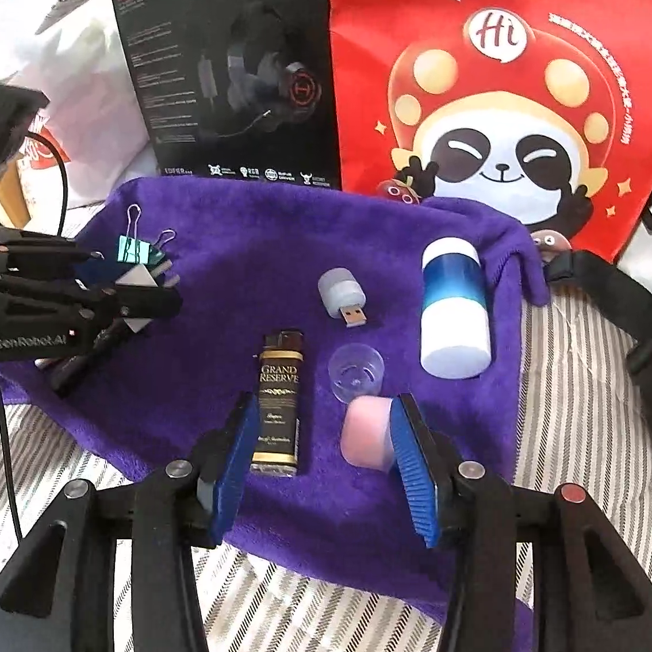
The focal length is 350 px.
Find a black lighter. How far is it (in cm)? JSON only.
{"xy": [277, 410], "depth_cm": 16.3}
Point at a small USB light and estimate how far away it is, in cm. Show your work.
Position in the image: (344, 295)
Opposite edges: (330, 269), (356, 325)
Apparent size = √((356 - 330)² + (325 - 269)²) = 62 px
Physical size ≈ 3.5 cm
Distance = focal length × physical size / apparent size = 350 × 3.5 / 62 = 19.8 cm
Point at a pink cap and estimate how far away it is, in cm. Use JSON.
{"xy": [367, 432], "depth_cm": 14.6}
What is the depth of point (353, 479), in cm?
14.9
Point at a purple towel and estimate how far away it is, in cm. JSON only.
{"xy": [260, 242], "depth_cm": 25.3}
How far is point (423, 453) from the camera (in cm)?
8.3
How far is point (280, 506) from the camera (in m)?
0.14
